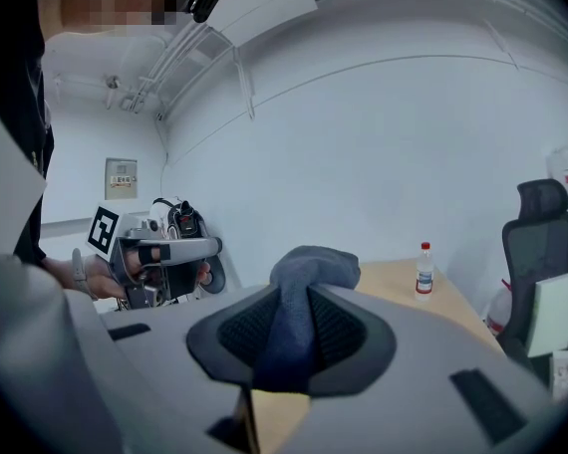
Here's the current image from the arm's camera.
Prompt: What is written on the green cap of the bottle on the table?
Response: The bottle's cap is red, not green.

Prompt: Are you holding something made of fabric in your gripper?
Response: Yes, a dark blue-grey piece of fabric is held between the jaws.

Prompt: i need the depth for the spot at (244,139)
In cm, please. No need to be exact.
Response: 122 cm

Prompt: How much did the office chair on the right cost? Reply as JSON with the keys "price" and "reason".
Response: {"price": null, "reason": "The photo doesn't show what the chair cost, so I can't tell."}

